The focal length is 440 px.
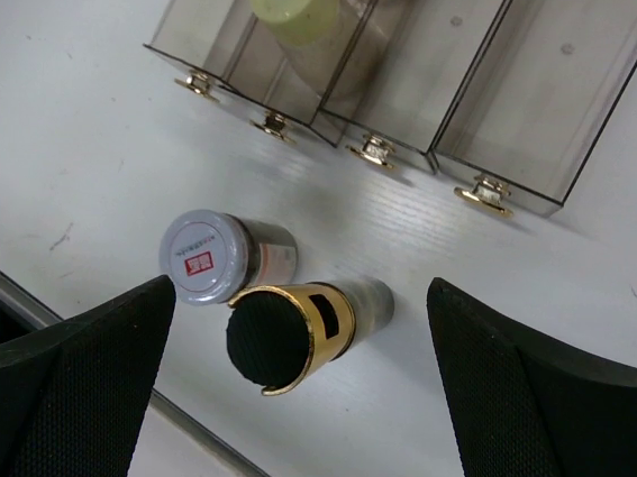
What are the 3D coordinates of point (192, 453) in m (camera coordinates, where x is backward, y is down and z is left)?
(-0.372, 0.181, 0.106)

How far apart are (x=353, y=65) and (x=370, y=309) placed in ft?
0.564

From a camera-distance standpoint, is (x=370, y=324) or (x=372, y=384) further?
(x=372, y=384)

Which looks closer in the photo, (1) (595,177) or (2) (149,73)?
(1) (595,177)

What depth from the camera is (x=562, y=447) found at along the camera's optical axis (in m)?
0.067

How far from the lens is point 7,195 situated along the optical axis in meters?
0.481

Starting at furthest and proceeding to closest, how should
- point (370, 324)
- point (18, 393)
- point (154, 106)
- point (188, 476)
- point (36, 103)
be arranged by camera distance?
point (36, 103), point (154, 106), point (188, 476), point (370, 324), point (18, 393)

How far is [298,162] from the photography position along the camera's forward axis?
362 millimetres

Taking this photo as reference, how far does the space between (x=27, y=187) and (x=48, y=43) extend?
0.530ft

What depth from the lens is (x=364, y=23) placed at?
0.295 metres

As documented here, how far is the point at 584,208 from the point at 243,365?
0.245 m

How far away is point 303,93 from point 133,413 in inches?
11.79

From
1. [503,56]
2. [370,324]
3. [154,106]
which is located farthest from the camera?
[154,106]

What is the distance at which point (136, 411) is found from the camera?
0.119 metres

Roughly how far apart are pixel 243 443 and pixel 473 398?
1.005ft

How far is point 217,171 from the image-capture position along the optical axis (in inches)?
15.29

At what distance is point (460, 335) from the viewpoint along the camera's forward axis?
11.4 centimetres

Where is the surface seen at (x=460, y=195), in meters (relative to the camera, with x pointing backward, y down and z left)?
(-0.281, -0.027, -0.090)

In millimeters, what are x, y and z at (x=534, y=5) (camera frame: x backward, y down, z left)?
(-306, -165, -153)

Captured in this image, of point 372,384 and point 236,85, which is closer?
point 372,384

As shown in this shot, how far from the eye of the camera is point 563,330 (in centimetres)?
28.9

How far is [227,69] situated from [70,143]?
7.68 inches

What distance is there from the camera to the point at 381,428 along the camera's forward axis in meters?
0.326
